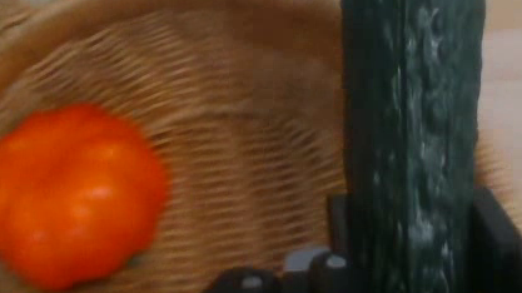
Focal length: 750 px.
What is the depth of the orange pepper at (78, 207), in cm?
30.8
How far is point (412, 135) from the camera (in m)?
0.16
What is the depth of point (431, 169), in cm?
15.8
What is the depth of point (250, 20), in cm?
31.6
